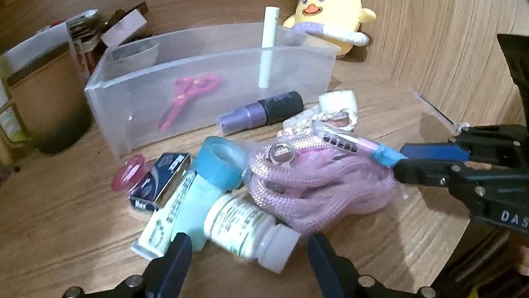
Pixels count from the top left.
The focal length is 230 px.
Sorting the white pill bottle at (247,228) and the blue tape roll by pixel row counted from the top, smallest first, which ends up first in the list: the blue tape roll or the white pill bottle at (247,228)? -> The blue tape roll
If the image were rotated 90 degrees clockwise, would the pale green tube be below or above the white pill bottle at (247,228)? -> Above
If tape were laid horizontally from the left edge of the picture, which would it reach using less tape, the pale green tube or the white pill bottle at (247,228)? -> The pale green tube
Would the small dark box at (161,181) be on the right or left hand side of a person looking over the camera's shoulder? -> Left
